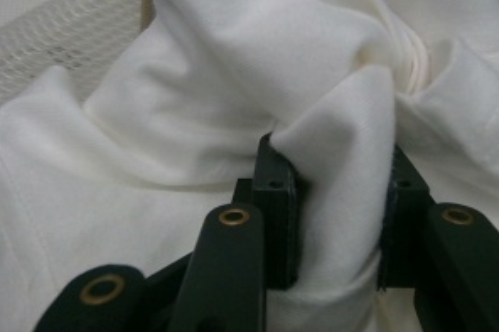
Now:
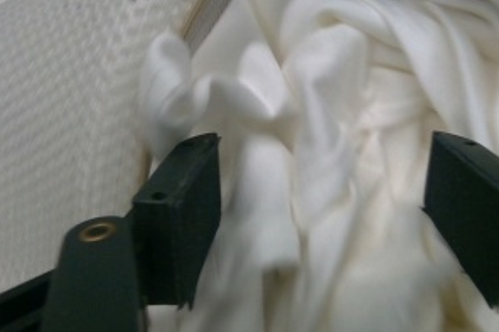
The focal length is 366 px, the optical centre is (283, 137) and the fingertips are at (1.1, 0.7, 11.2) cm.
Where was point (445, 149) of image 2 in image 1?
[303, 180]
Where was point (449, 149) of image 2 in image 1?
[304, 179]
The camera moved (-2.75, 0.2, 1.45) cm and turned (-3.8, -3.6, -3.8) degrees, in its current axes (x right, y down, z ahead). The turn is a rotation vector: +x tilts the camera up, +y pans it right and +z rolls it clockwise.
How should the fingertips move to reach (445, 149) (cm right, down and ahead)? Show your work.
In image 1: (303, 180)
Lens distortion: small
Corrected for the turn = (303, 180) rotated by (3.8, 3.6, 3.8) degrees = (324, 158)
Disparity in x = 324 - 445 = -121 px
Pixels from centre = 324 - 283 = 41 px
Depth = (focal length × move right - pixels from centre × move ahead) / disparity = (366 × (-2.75) - 41 × 1.45) / (-121) = (-1006.5 - 59.45) / (-121) = -1065.95 / (-121) = 8.8 cm
Right of the camera = (x - centre x) × depth / focal length = (445 - 283) × 8.8 / 366 = 3.9 cm
Down from the camera = (y - centre y) × depth / focal length = (149 - 137) × 8.8 / 366 = 0.3 cm
From the fingertips = (right, down, depth) - fingertips = (3.9, 0.3, 8.8) - (1.1, 0.7, 11.2) = (2.8, -0.4, -2.4) cm
If I closed now, would that point be between the fingertips? maybe
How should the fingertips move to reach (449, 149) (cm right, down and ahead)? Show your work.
In image 1: (304, 179)
Lens distortion: small
Corrected for the turn = (304, 179) rotated by (3.8, 3.6, 3.8) degrees = (325, 157)
Disparity in x = 325 - 449 = -124 px
Pixels from centre = 325 - 283 = 42 px
Depth = (focal length × move right - pixels from centre × move ahead) / disparity = (366 × (-2.75) - 42 × 1.45) / (-124) = (-1006.5 - 60.9) / (-124) = -1067.4 / (-124) = 8.6 cm
Right of the camera = (x - centre x) × depth / focal length = (449 - 283) × 8.6 / 366 = 3.9 cm
Down from the camera = (y - centre y) × depth / focal length = (149 - 137) × 8.6 / 366 = 0.3 cm
From the fingertips = (right, down, depth) - fingertips = (3.9, 0.3, 8.6) - (1.1, 0.7, 11.2) = (2.8, -0.4, -2.6) cm
If I closed now, would that point be between the fingertips? maybe
